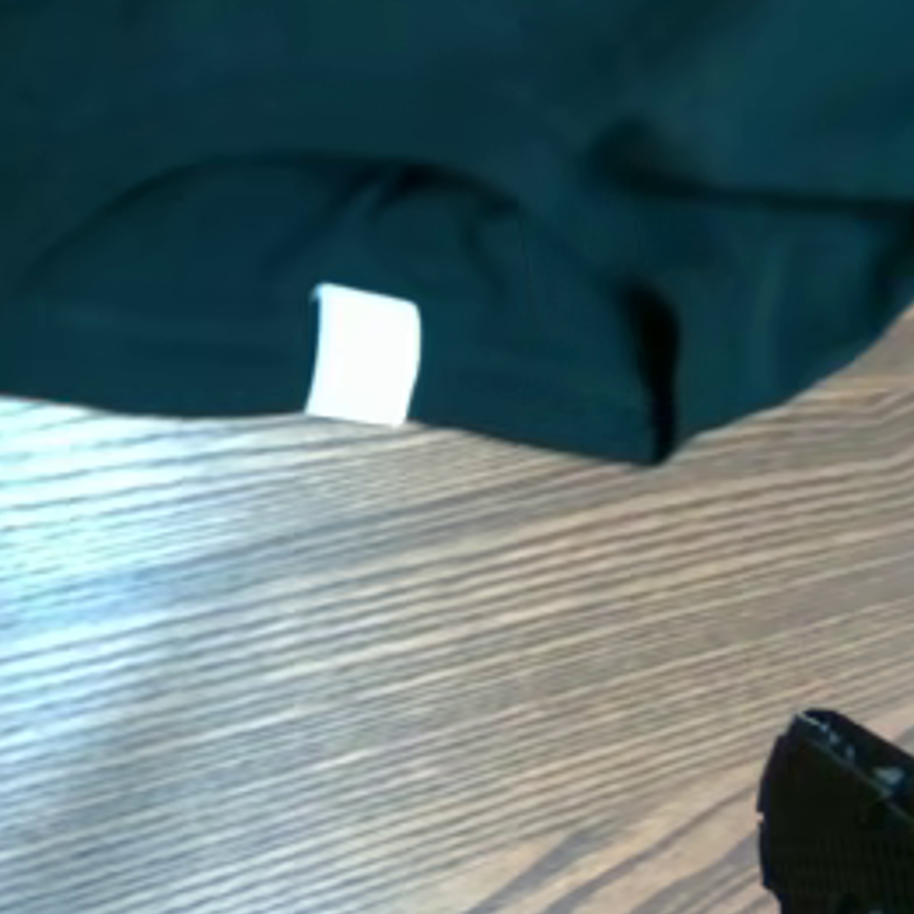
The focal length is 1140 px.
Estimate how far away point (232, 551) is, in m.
0.27
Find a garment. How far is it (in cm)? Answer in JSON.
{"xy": [267, 8], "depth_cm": 29.3}
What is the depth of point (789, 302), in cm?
33.3
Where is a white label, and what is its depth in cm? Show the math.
Position in the image: (369, 323)
Edge pixels: (359, 423), (371, 294)
Apparent size = √((371 - 359)² + (423 - 294)²) = 130 px
Actual size ≈ 3.3 cm
Depth = focal length · actual size / apparent size = 1140 · 3.3 / 130 = 28.9 cm
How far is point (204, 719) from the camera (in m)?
0.26
